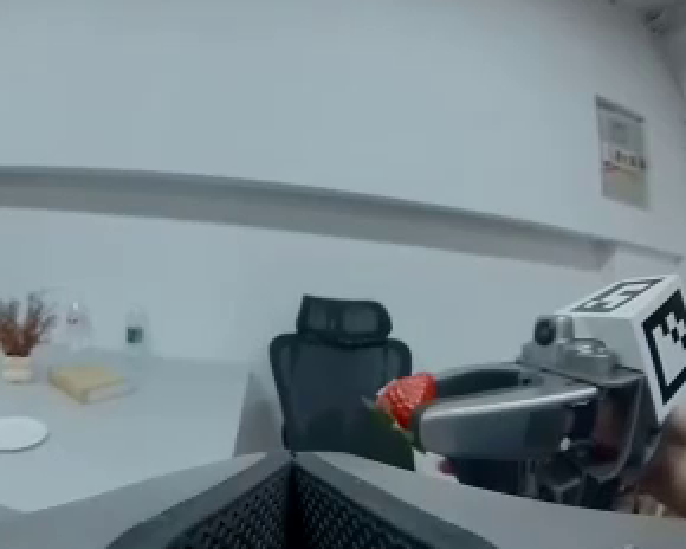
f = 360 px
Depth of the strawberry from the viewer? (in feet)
0.6
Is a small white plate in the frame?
Yes
